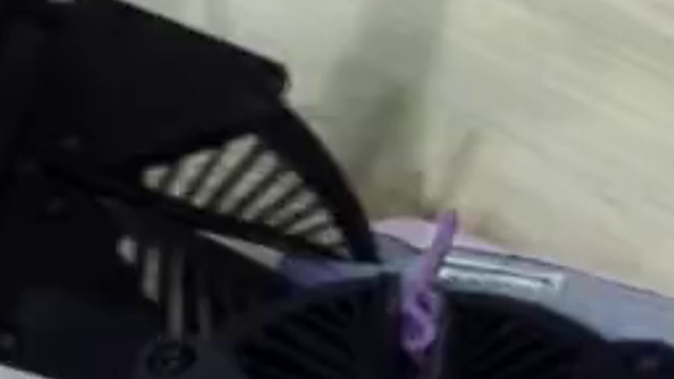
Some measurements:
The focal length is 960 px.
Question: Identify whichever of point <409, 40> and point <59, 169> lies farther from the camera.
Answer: Point <409, 40>

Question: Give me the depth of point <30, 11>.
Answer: 21 centimetres

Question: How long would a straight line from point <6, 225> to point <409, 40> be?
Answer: 18 centimetres

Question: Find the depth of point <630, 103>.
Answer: 32 centimetres

